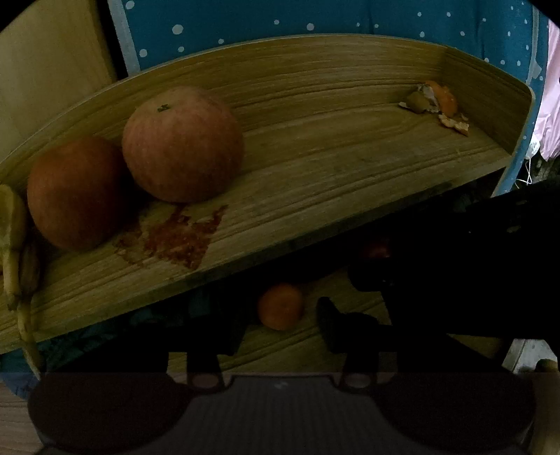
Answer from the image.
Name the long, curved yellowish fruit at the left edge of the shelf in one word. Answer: Bananas
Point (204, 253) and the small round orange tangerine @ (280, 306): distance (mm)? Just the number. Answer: 55
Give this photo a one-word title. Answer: Fruit
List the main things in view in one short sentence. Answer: A wooden shelf holds two large round reddish fruits, bananas and some peel, with a small orange fruit below it near a black gripper.
